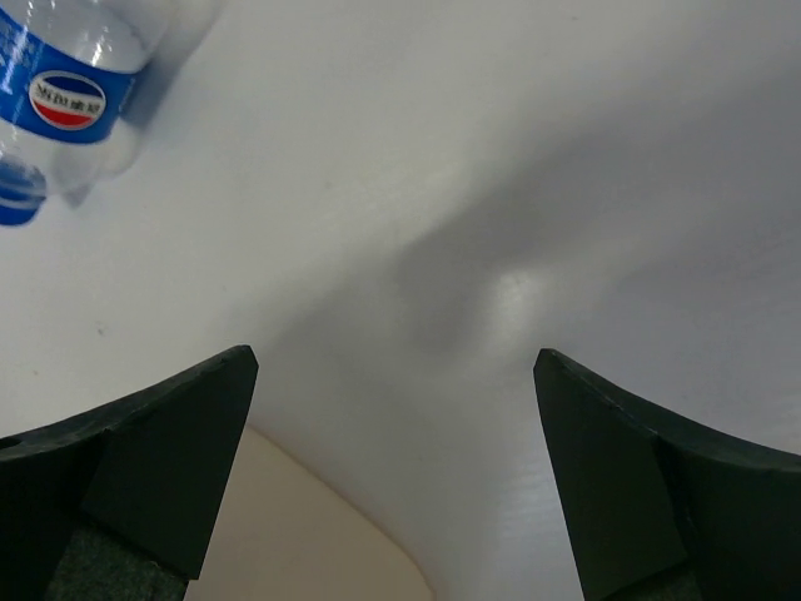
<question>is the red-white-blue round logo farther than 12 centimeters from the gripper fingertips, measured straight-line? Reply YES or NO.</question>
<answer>YES</answer>
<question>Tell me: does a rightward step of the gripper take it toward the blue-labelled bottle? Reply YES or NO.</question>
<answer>NO</answer>
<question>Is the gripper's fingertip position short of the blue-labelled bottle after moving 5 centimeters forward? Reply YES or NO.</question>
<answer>YES</answer>
